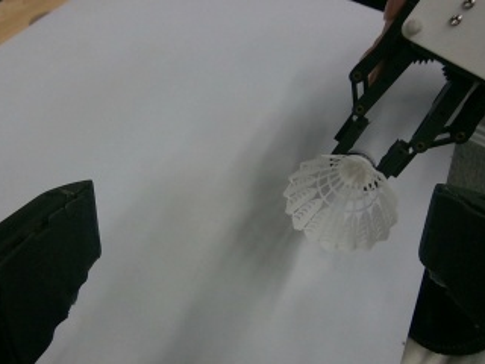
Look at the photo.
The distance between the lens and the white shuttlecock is 0.232 m.
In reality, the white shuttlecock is 0.067 m wide.
